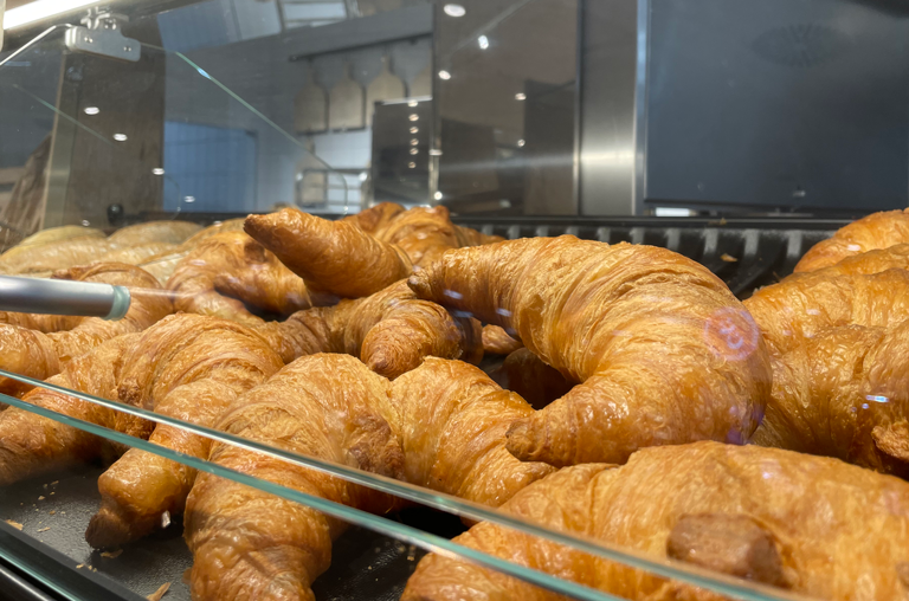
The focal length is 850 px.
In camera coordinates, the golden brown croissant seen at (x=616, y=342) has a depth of 0.331 m.
